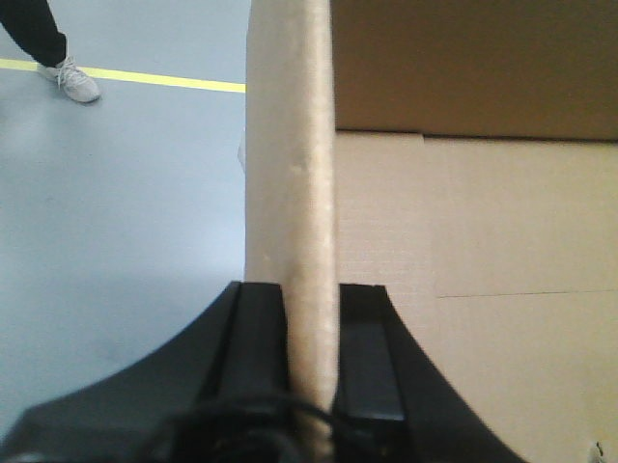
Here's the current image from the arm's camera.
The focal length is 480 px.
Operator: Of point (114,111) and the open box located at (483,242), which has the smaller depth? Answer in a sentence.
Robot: Point (114,111) and the open box located at (483,242) differ in depth, and the closer of them is the open box located at (483,242).
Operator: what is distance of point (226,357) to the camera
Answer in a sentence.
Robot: In camera coordinates, point (226,357) has a depth of 8.5 centimeters.
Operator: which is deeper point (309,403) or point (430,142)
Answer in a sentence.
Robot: Out of point (309,403) and point (430,142), the one further from the camera is point (430,142).
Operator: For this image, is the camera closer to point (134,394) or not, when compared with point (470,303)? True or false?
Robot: true
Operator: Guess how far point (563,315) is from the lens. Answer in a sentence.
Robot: In this image, the depth of point (563,315) is roughly 33.8 centimeters.
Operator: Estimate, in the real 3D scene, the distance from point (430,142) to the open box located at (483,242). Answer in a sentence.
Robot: The distance from point (430,142) to the open box located at (483,242) is 8.5 centimeters.
